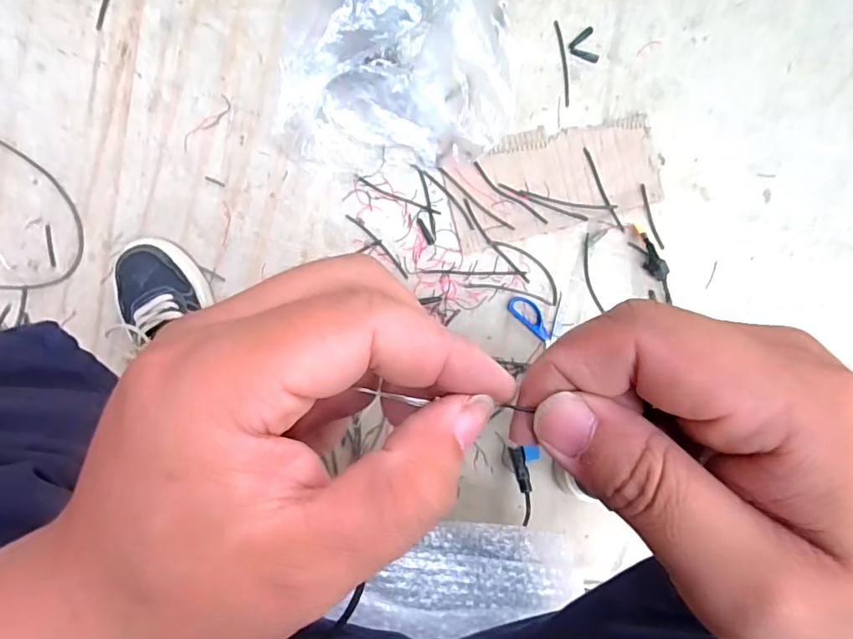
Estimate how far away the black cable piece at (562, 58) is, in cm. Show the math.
Edge pixels: (557, 20), (569, 106)
True size: about 11.8 cm
Size in pixels = sqrt((569 - 557)^2 + (106 - 20)^2) = 87 px
Focal length: about 510 px
Distance = focal length * true size / size in pixels = 510 * 11.8 / 87 = 69.2 cm
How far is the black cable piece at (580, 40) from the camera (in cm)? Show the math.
Edge pixels: (589, 26), (589, 62)
True size: about 5.0 cm
Size in pixels = 62 - 26 = 36 px
Distance = focal length * true size / size in pixels = 510 * 5.0 / 36 = 70.8 cm
